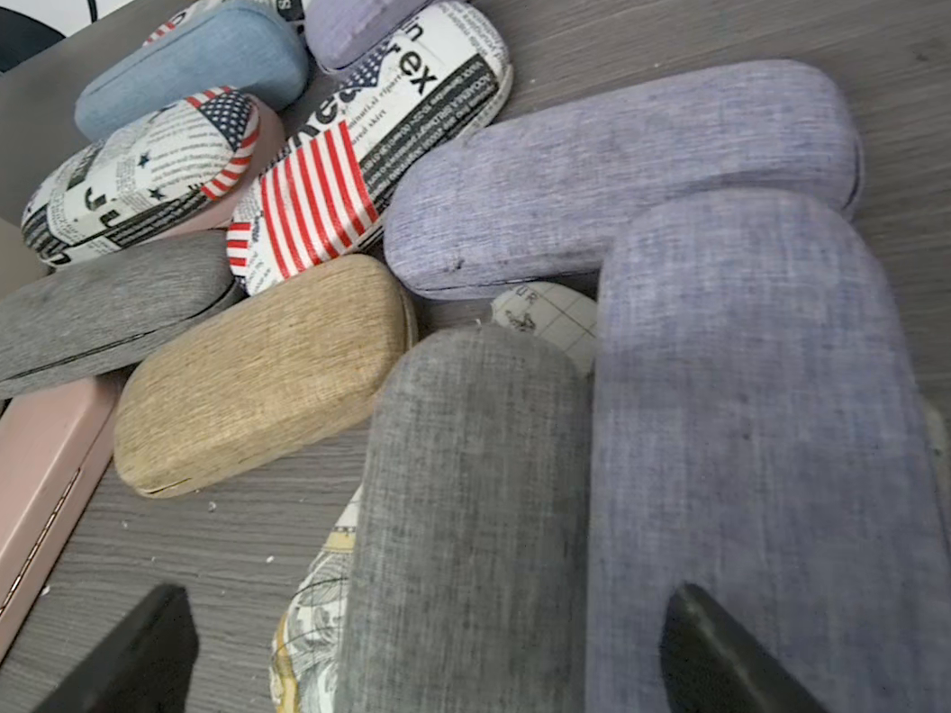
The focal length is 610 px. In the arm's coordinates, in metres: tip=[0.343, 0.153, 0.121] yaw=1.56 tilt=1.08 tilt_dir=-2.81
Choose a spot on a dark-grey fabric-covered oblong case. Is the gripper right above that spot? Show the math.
Dark-grey fabric-covered oblong case: pixel (466, 544)
Spot straight below the gripper: (561, 621)
Error right in the picture ≈ -0.016 m
Error up in the picture ≈ 0.015 m
Picture right, in the arm's axes = (cos(yaw), sin(yaw)) = (cos(1.56), sin(1.56)) = (0.011, 1.000)
Picture up, in the arm's axes = (-sin(yaw), cos(yaw)) = (-1.000, 0.011)
Move = error right · picture right + error up · picture up = -0.016 · (0.011, 1.000) + 0.015 · (-1.000, 0.011) = (-0.015, -0.016) m
Goal = tip + move = (0.343, 0.153) + (-0.015, -0.016) = (0.328, 0.137) m
Length of the move = √((-0.015)² + (-0.016)²) = 0.022 m
Lined up (within 0.02 m)? 0.022 ≥ 0.02, so no
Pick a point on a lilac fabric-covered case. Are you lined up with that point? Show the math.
Lilac fabric-covered case: pixel (773, 469)
Spot straight below the gripper: (561, 621)
Error right in the picture ≈ 0.049 m
Error up in the picture ≈ 0.024 m
Picture right, in the arm's axes = (cos(yaw), sin(yaw)) = (cos(1.56), sin(1.56)) = (0.011, 1.000)
Picture up, in the arm's axes = (-sin(yaw), cos(yaw)) = (-1.000, 0.011)
Move = error right · picture right + error up · picture up = 0.049 · (0.011, 1.000) + 0.024 · (-1.000, 0.011) = (-0.023, 0.049) m
Goal = tip + move = (0.343, 0.153) + (-0.023, 0.049) = (0.320, 0.202) m
Length of the move = √((-0.023)² + 0.049²) = 0.054 m
Lined up (within 0.02 m)? 0.054 ≥ 0.02, so no
